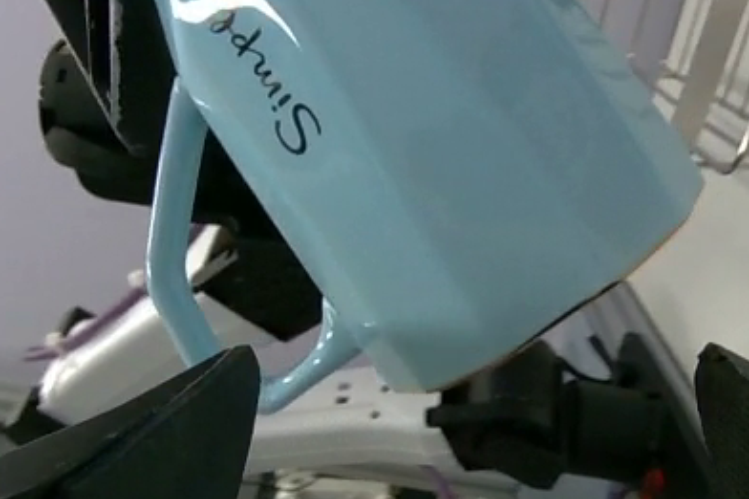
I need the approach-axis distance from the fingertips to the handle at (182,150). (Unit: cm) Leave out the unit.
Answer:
3.6
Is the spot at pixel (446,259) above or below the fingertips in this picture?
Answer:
above
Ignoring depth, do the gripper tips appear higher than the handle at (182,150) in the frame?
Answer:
no
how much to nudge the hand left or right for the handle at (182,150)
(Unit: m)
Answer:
0.061 to the left
